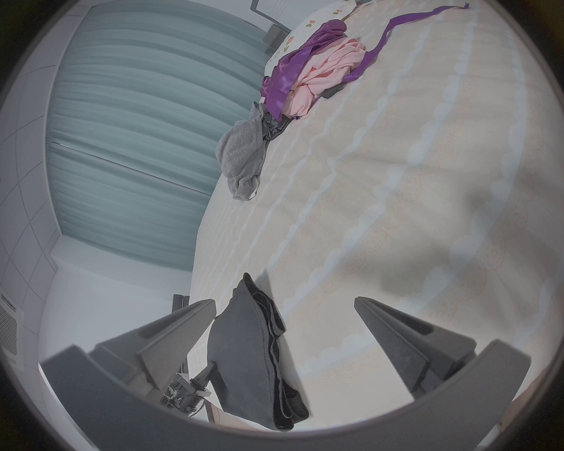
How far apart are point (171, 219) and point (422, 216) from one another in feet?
7.21

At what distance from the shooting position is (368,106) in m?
0.15

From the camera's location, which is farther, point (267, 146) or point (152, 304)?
point (152, 304)

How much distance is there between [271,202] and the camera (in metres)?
0.29

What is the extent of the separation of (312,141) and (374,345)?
27.6 centimetres

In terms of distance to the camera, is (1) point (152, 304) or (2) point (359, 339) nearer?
(2) point (359, 339)

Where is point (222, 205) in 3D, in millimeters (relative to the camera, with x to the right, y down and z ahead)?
(-297, -99, 723)

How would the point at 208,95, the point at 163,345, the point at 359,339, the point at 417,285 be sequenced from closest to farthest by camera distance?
the point at 163,345
the point at 417,285
the point at 359,339
the point at 208,95

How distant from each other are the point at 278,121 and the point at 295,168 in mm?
207

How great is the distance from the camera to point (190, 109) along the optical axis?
3.347 ft

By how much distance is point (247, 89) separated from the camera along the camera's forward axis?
1053 millimetres

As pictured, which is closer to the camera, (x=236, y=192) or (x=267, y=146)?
(x=236, y=192)

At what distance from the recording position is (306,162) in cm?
23.1

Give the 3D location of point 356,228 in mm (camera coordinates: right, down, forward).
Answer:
(71, 3, 136)

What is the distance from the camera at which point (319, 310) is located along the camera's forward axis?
0.14 meters

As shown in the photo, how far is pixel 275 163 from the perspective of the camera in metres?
0.33

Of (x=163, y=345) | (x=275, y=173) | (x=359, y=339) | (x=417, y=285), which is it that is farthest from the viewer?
(x=275, y=173)

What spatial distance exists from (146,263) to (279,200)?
9.529ft

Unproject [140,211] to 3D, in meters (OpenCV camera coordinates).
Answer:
(-1.741, -0.175, 1.458)

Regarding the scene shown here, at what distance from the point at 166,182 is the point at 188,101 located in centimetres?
84.9

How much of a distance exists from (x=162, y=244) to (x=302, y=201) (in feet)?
8.00

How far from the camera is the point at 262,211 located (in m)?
0.31

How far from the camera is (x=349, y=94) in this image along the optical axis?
0.18 metres
